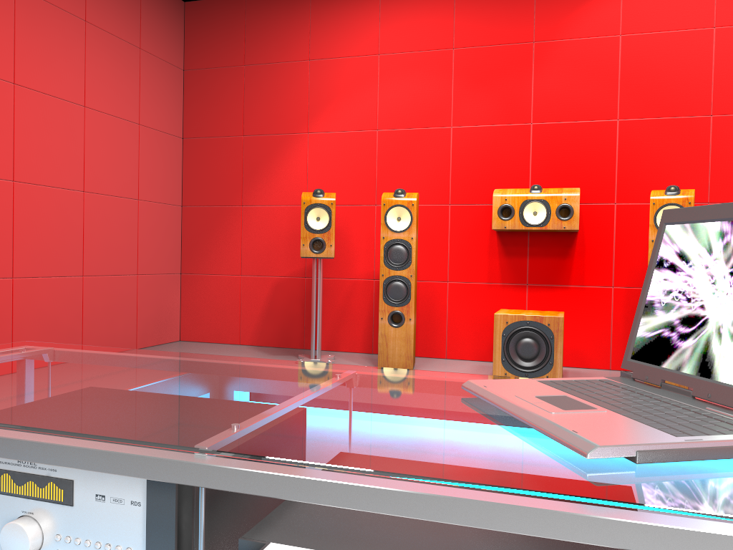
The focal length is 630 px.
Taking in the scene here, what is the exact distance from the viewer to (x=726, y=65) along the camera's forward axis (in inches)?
142

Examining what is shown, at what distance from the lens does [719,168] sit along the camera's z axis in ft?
11.9

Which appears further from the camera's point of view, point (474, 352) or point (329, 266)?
point (329, 266)

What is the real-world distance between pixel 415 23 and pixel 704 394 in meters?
3.78

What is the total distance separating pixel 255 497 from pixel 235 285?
380 cm

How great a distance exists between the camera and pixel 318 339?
3.85 m

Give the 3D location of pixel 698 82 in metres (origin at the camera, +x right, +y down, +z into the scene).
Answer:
(1.91, -1.11, 3.65)

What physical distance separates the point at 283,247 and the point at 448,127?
54.8 inches

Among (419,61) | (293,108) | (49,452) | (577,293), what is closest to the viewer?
(49,452)

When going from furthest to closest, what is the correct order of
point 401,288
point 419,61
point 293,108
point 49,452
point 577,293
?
point 293,108 → point 419,61 → point 577,293 → point 401,288 → point 49,452

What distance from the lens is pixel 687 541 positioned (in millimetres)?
511

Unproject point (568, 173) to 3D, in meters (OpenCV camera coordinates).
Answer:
(1.23, -0.62, 3.88)

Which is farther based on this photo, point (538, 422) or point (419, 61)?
point (419, 61)

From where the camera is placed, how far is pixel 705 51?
364cm

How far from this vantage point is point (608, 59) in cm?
379

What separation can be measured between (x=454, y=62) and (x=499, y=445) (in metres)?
3.75

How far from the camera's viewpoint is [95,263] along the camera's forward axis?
3.86m

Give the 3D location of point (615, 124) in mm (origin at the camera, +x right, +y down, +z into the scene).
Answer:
(1489, -899, 3788)

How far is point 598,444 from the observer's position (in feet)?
2.04

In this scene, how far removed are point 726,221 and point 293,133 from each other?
380cm

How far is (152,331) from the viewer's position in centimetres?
442

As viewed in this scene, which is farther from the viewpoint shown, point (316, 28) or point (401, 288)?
point (316, 28)

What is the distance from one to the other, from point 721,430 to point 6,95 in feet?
11.6
